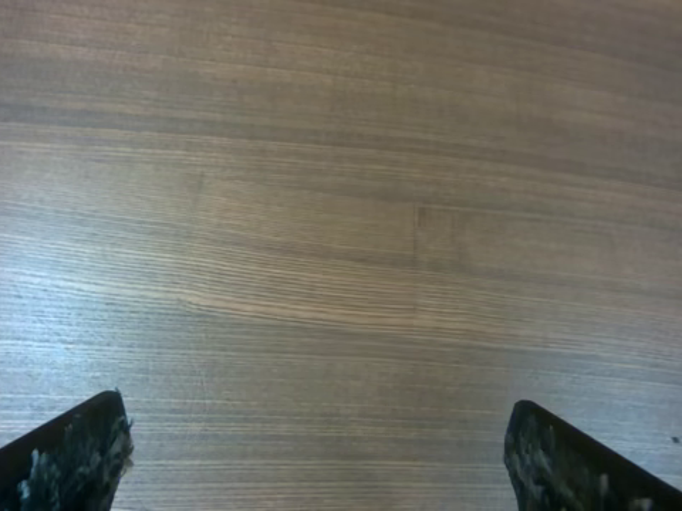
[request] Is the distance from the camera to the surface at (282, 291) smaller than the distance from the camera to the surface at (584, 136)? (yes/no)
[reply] yes
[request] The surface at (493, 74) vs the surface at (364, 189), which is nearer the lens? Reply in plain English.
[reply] The surface at (364, 189) is closer to the camera.
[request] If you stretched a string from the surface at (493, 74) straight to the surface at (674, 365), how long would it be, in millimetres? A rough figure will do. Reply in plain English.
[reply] I'd say 281mm.
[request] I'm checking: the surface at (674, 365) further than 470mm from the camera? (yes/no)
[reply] no
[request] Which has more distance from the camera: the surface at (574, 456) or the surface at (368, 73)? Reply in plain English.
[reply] It would be the surface at (368, 73).
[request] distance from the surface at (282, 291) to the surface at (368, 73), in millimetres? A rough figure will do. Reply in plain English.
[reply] I get 204mm.
